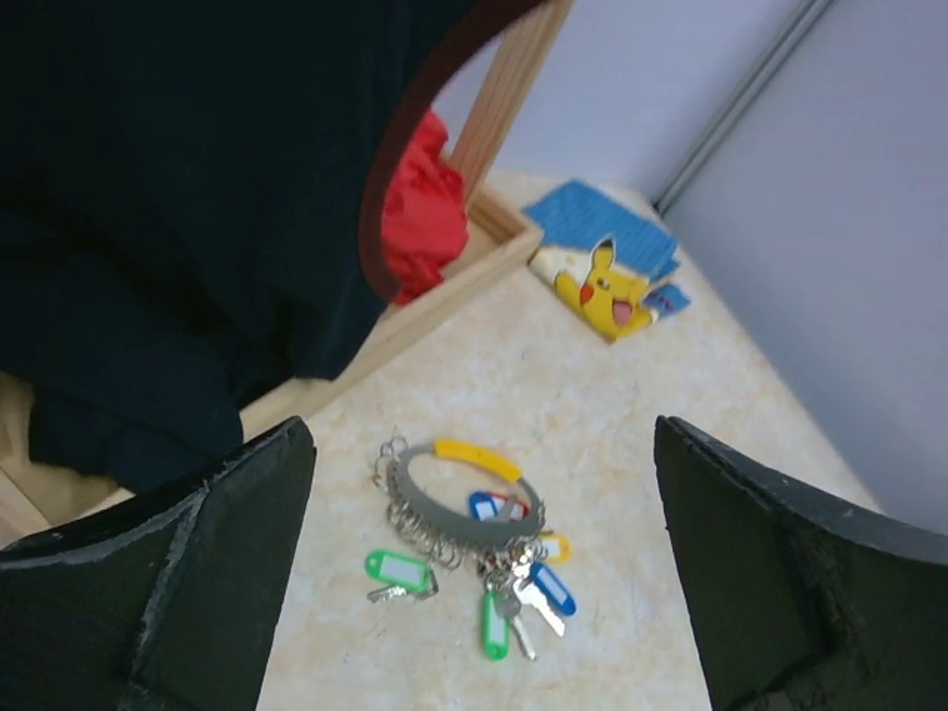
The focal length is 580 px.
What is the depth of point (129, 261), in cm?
37.1
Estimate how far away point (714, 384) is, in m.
0.735
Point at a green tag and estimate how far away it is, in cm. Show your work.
Pixel: (393, 569)
Opposite edges: (365, 562), (429, 579)
Apparent span = sqrt((429 - 365)^2 + (579 - 562)^2) = 66 px
Physical span ≈ 4.9 cm
Distance = focal length * physical span / apparent span = 580 * 4.9 / 66 = 43.1 cm
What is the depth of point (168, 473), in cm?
33.6
